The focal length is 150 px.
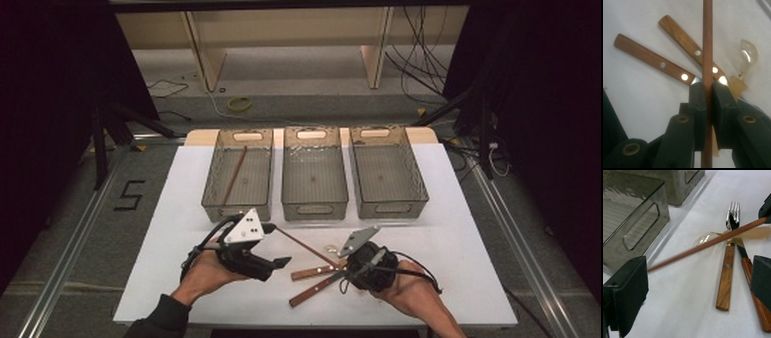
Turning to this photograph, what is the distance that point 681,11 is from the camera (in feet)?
0.626

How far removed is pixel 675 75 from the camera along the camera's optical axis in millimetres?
163

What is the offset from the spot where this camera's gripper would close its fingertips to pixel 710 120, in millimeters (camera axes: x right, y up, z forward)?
(-1, -13, -28)

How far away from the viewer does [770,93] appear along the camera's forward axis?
17.1 centimetres

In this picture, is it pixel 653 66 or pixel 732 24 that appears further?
pixel 732 24

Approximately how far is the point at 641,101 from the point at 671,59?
0.187 feet

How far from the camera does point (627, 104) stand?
0.546 ft

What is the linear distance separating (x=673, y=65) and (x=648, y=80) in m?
0.033

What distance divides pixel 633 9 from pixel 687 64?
97 millimetres

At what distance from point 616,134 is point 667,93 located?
0.068m

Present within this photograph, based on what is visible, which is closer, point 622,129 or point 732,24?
point 622,129

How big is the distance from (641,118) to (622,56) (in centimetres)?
7.4

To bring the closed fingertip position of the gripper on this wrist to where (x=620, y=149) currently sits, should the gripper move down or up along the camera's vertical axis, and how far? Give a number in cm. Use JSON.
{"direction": "down", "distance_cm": 1.8}

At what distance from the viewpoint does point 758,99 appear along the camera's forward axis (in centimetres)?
16.9

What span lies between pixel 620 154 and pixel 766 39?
7.71 inches

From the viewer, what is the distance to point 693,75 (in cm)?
16.3

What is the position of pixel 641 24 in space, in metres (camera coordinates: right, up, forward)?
(-0.054, 0.073, 0.186)

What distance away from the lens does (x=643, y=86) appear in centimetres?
17.1

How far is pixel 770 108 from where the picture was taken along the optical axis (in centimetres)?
16.7

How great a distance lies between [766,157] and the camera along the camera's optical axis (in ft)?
0.150

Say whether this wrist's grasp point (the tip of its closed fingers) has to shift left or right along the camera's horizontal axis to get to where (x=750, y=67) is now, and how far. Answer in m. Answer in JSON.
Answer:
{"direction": "right", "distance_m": 0.061}

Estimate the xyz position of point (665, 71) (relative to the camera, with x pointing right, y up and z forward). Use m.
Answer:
(-0.023, 0.013, 0.165)

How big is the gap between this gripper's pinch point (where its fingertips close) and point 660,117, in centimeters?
7.3

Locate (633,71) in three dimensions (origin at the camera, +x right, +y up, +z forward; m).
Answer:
(-0.060, 0.014, 0.174)
